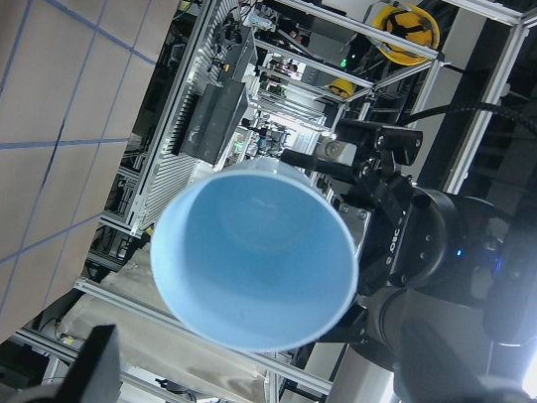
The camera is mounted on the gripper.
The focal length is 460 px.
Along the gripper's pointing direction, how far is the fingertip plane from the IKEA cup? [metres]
Approx. 0.117 metres.
